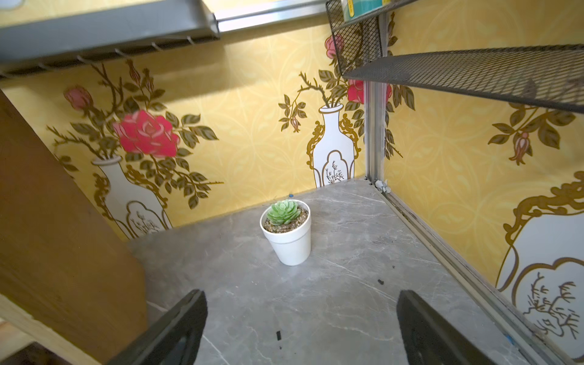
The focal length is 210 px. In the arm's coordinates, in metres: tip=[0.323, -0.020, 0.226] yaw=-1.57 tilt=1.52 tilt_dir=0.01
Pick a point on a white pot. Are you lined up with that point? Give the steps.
White pot: pixel (289, 237)
Spot straight below the gripper: below the picture
Gap right in the picture ~ -0.043 m
Gap up in the picture ~ 0.201 m
Picture right, in the arm's axes = (cos(yaw), sin(yaw)) = (cos(-1.57), sin(-1.57)) = (0.001, -1.000)
Picture up, in the arm's axes = (-sin(yaw), cos(yaw)) = (1.000, 0.001)
Move = gap right * picture right + gap up * picture up = -0.043 * (0.001, -1.000) + 0.201 * (1.000, 0.001) = (0.201, 0.043) m
Goal = tip + move = (0.323, -0.020) + (0.201, 0.043) = (0.524, 0.023) m
Distance to move = sqrt(0.201**2 + 0.043**2) = 0.206 m
Lined up (within 0.02 m)? 0.206 >= 0.02, so no
